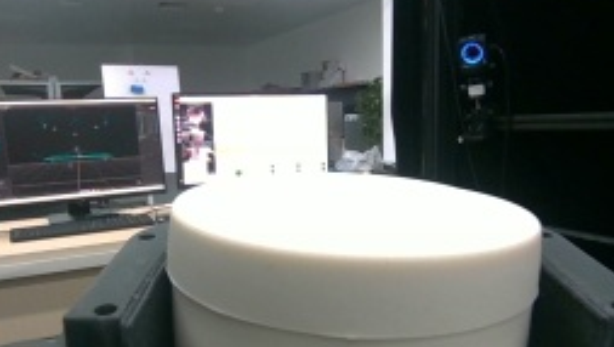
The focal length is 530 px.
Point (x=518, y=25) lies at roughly 1.25 m from the camera.
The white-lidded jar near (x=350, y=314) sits 0.06 m from the camera.
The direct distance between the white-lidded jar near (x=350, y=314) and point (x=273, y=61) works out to 6.14 m.
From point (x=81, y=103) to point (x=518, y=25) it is 1.29 m.
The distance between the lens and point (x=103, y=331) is 0.07 m.
